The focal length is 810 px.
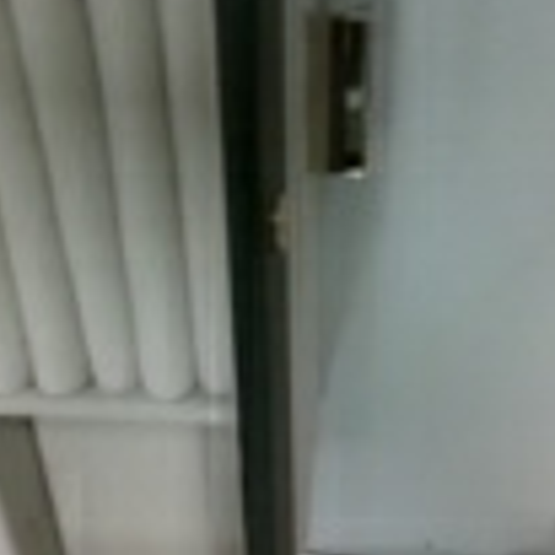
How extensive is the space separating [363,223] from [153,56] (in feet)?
0.399

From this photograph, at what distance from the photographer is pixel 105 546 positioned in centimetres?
20.3

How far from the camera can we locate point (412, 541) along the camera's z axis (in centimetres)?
30.3

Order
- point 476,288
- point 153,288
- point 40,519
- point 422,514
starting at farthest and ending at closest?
point 422,514 > point 476,288 > point 40,519 > point 153,288

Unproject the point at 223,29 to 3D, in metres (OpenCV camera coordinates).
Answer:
(-0.007, -0.032, 0.107)

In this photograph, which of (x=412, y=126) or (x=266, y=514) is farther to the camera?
(x=412, y=126)

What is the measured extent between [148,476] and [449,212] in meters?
0.113

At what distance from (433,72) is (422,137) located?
0.018m

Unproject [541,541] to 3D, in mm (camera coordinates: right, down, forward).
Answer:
(97, 97, 296)

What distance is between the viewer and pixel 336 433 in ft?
0.921

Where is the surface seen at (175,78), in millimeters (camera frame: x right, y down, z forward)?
(-16, -31, 129)

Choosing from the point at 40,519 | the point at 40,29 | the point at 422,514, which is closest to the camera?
the point at 40,29

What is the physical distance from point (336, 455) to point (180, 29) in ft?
0.631

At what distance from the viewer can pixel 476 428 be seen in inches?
10.77

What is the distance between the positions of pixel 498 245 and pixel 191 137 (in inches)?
5.23

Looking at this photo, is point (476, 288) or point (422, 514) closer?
point (476, 288)

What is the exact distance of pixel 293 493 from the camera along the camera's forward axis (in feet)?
0.548

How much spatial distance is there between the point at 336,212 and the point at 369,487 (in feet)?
0.359

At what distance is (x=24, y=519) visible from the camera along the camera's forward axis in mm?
188

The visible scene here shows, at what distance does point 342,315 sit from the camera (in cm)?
25.7

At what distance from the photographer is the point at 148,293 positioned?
0.488ft

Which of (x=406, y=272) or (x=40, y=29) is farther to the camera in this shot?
(x=406, y=272)

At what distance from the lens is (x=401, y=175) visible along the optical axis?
0.232m
